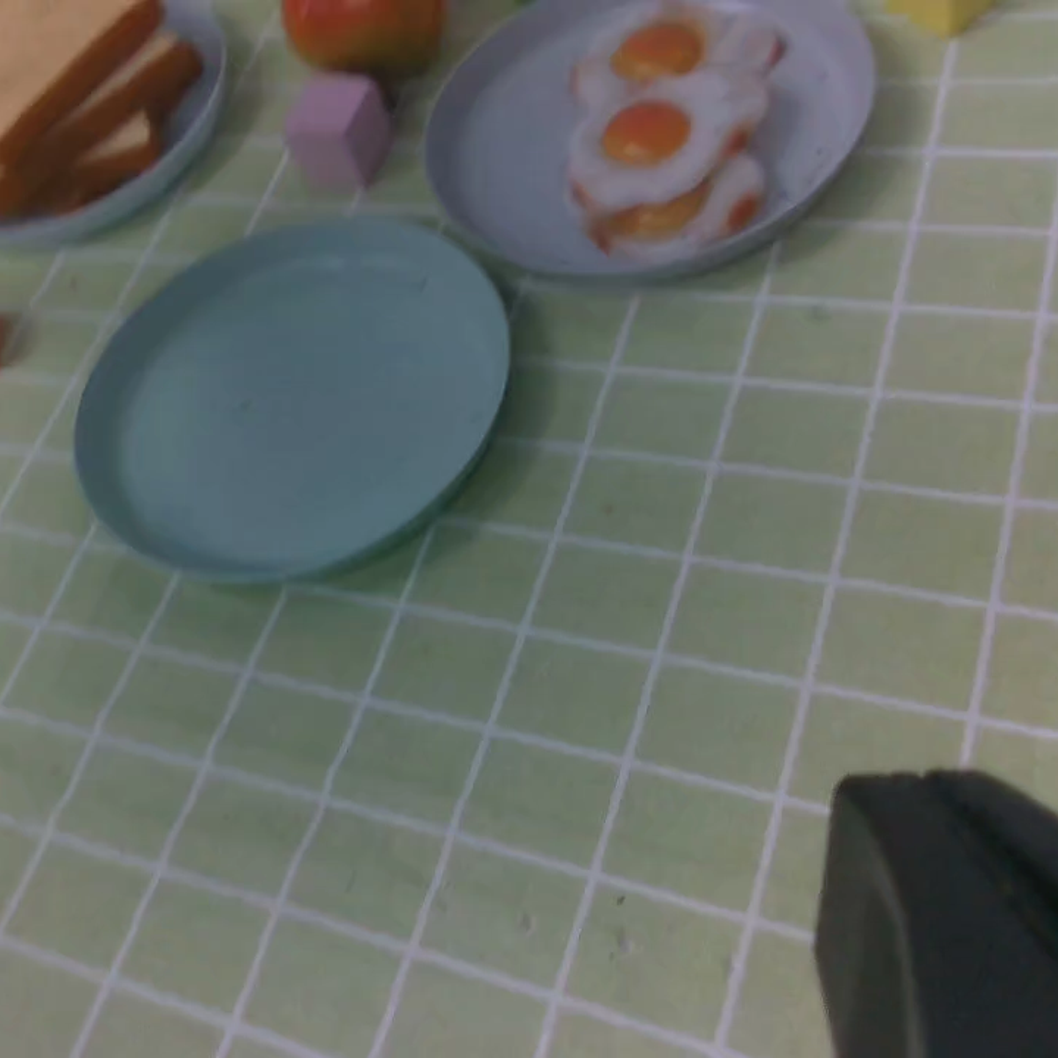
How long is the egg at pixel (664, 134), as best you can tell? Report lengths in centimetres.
Somewhere around 8.7 cm.
